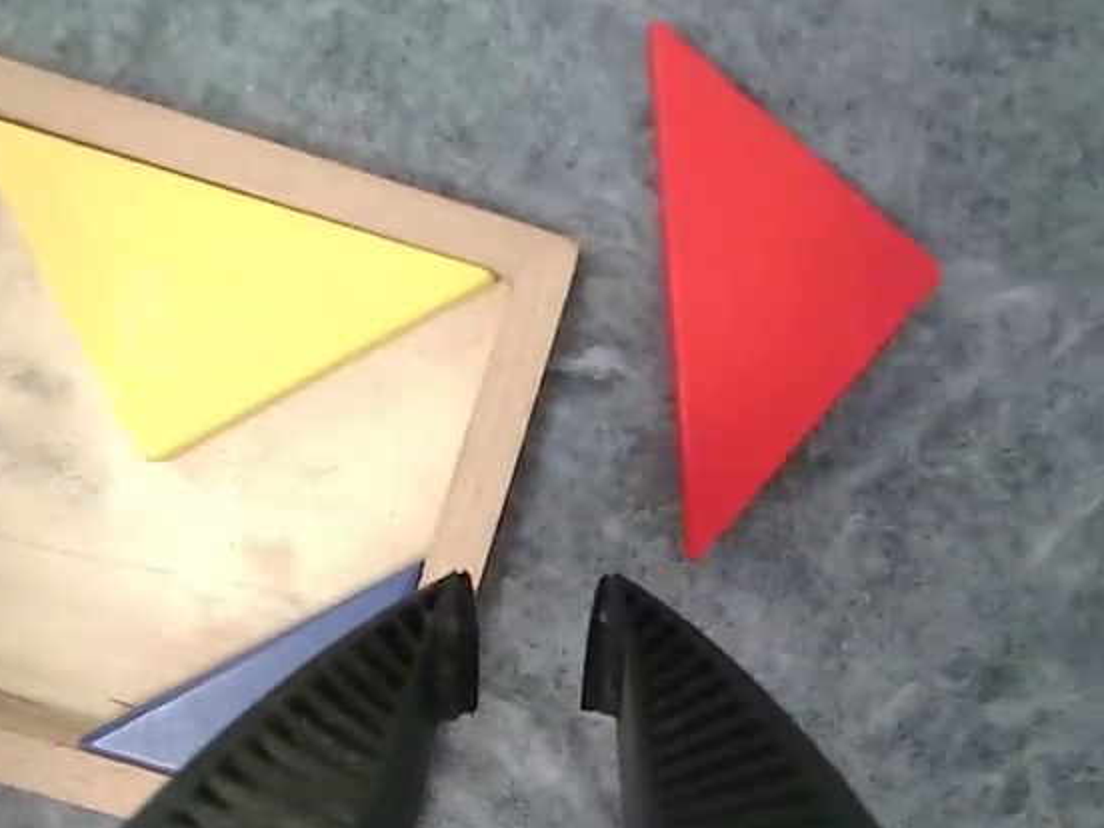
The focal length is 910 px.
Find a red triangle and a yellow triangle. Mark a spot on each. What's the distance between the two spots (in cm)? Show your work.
Red triangle: pixel (771, 283), depth ≈ 16.2 cm
Yellow triangle: pixel (193, 305), depth ≈ 16.1 cm
Offset in the image plane ≈ 10.3 cm
Depth offset = 16.2 − 16.1 = 0.1 cm
Total distance = √(offset in the image plane² + depth offset²) = √(10.3² + 0.1²) = 10.3 cm
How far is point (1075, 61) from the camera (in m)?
0.171
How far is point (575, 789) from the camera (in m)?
0.171
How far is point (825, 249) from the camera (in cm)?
16.2
